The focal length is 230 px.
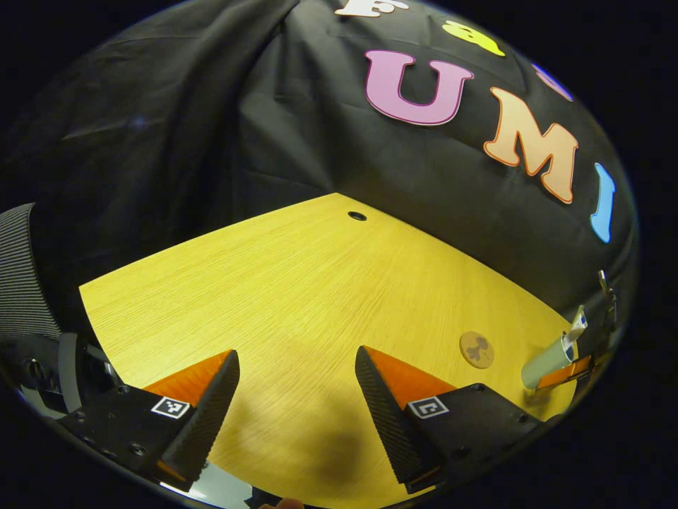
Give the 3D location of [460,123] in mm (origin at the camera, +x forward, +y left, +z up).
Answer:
(454, -355, 401)

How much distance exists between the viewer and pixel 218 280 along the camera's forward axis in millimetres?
262

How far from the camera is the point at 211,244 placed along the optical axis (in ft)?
1.047

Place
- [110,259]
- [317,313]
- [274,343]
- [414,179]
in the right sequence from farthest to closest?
[414,179] → [110,259] → [317,313] → [274,343]

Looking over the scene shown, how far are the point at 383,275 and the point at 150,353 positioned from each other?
371 millimetres

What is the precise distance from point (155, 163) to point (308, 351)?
0.563 meters

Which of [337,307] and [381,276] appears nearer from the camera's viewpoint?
[337,307]

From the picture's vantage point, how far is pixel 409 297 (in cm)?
36.4

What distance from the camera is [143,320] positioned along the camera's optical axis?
0.537ft

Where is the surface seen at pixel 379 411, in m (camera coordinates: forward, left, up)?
(0.086, -0.025, -0.087)

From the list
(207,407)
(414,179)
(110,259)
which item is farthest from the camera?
(414,179)

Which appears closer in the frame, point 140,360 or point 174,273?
point 140,360

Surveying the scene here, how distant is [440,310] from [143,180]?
70.4cm

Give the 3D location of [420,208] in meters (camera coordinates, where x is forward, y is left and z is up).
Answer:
(0.653, -0.254, 0.157)

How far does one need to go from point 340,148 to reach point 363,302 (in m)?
0.577

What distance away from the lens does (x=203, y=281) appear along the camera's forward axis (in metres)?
0.250

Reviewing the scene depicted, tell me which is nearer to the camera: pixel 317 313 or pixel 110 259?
pixel 317 313

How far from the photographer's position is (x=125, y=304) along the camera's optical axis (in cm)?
16.5

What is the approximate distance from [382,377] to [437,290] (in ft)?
1.148

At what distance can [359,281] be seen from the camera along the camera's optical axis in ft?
1.190

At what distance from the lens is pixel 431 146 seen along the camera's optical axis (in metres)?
0.536

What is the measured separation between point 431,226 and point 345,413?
631 mm

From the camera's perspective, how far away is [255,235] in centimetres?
38.8
